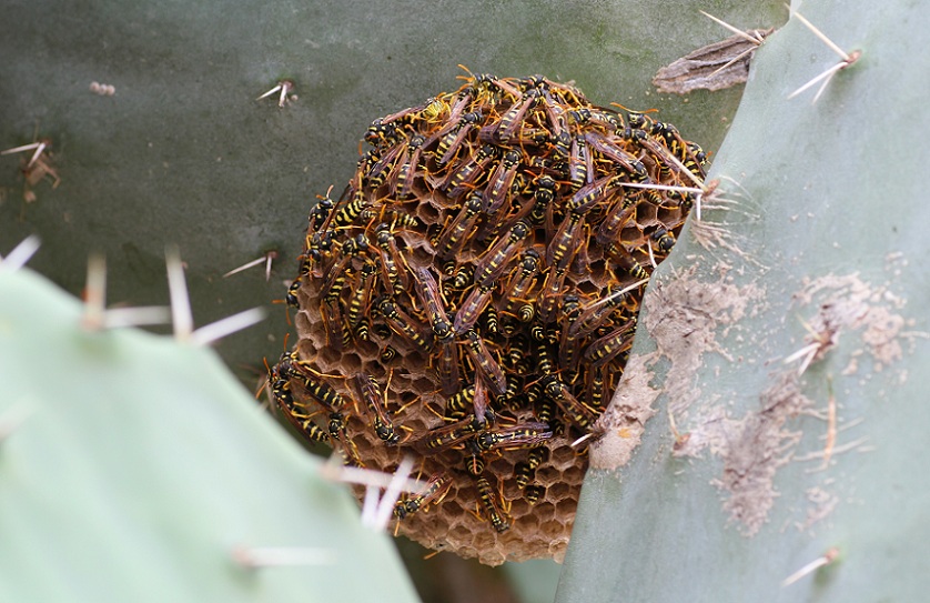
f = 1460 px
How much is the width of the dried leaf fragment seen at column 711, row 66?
1.1 centimeters
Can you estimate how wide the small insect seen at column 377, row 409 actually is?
0.3 centimeters
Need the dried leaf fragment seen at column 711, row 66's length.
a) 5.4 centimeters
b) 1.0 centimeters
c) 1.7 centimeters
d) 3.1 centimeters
d
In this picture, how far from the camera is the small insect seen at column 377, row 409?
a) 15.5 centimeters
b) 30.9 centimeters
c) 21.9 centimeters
b
